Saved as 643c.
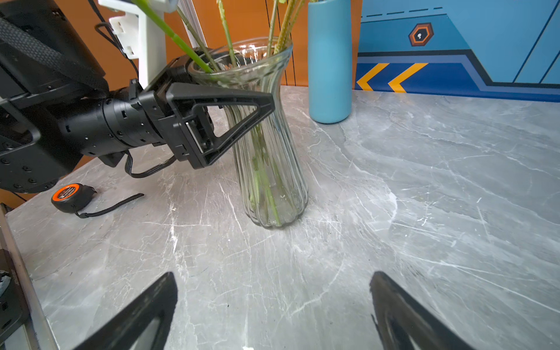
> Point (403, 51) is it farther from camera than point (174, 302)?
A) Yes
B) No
A
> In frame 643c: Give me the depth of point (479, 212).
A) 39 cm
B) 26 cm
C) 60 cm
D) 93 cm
B
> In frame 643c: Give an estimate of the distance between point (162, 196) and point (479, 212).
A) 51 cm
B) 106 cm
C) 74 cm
A
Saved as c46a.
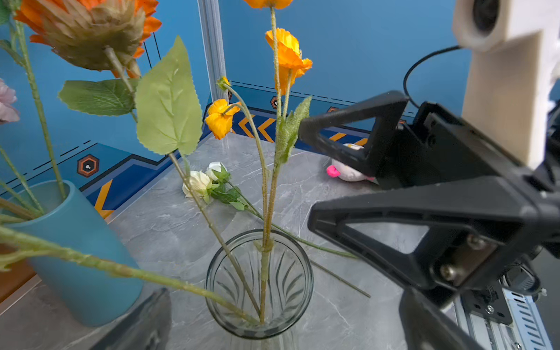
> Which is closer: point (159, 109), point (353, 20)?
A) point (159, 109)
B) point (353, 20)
A
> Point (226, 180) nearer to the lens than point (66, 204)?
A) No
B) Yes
A
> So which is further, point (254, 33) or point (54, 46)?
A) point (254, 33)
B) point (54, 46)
A
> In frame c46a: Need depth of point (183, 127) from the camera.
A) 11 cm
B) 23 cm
B
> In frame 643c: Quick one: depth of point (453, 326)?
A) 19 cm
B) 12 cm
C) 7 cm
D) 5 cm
A
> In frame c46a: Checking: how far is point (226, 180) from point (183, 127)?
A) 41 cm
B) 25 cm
A
